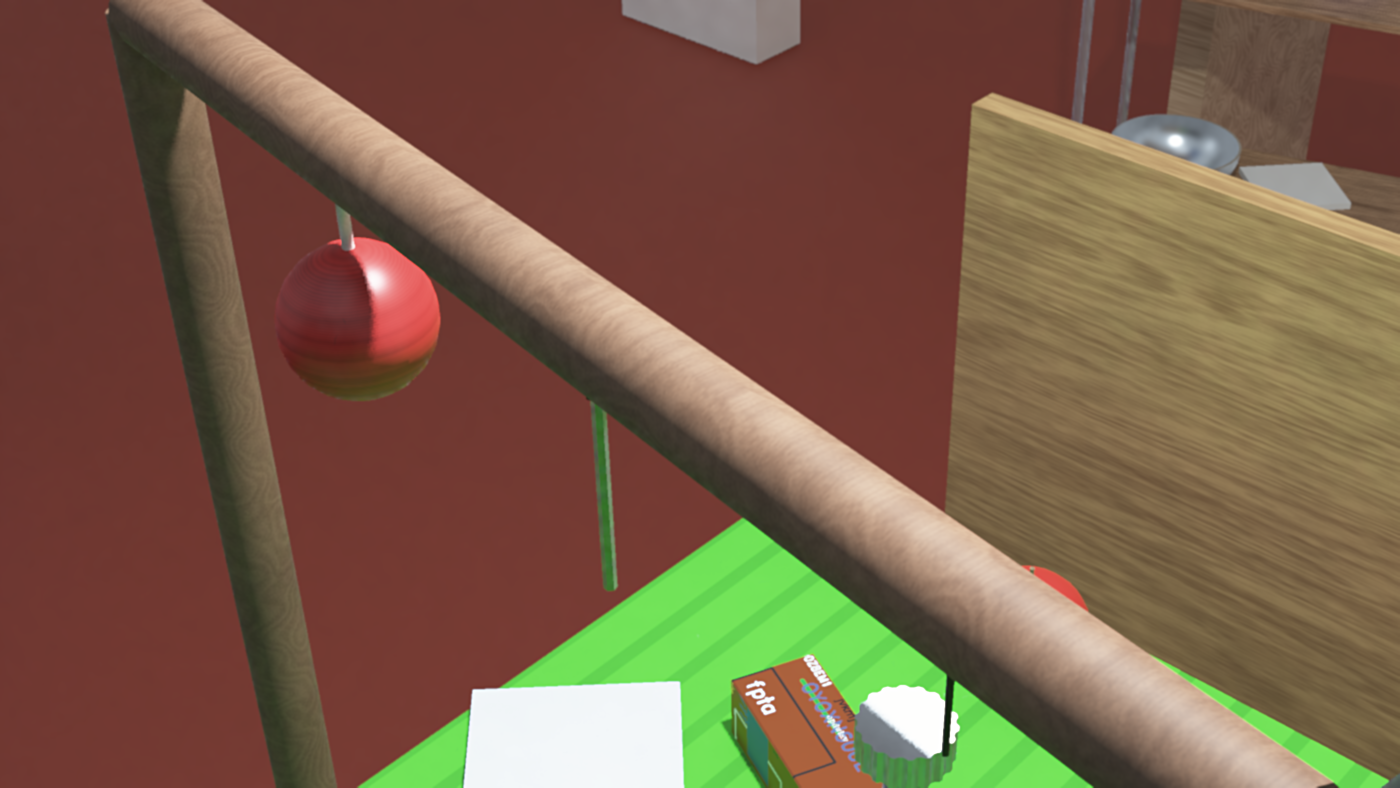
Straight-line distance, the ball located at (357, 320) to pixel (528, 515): 184.0 cm.
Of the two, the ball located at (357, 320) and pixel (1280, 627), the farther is pixel (1280, 627).
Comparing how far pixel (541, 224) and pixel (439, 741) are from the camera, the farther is pixel (541, 224).
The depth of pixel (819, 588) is 100.7 cm.
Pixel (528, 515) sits 229.5 cm from the camera.
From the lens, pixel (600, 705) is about 92.4 cm away.
